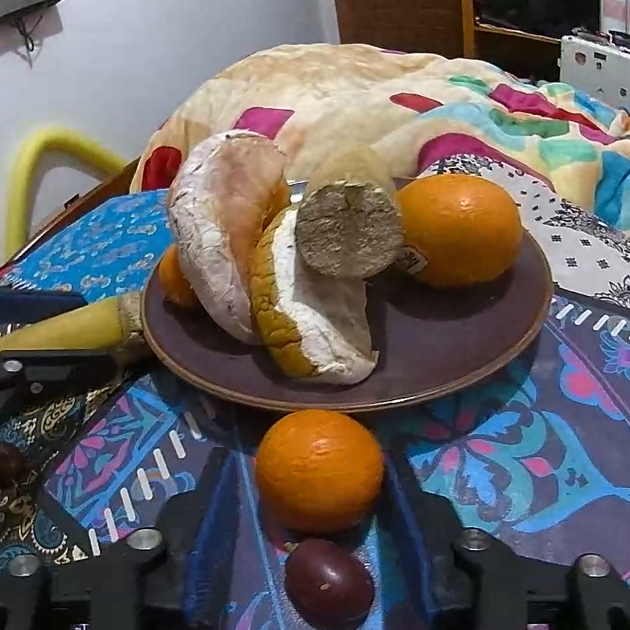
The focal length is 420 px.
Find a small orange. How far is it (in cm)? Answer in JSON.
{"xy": [318, 462], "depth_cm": 10.2}
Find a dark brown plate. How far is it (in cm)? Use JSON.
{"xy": [438, 343], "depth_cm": 15.7}
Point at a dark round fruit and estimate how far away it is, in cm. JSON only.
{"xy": [329, 586], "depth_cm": 9.5}
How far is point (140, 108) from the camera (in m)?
1.247
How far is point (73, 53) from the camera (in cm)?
90.7
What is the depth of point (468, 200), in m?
0.149
